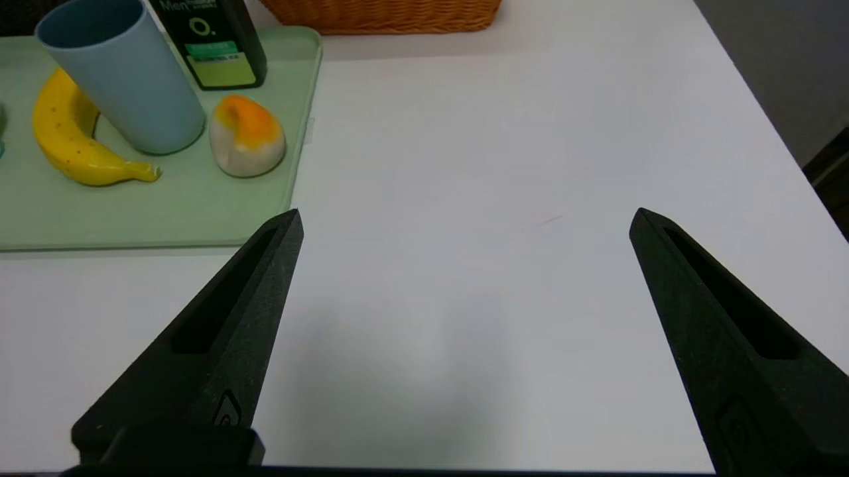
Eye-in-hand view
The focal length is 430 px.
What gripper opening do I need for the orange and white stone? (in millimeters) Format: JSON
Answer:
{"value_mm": 60}
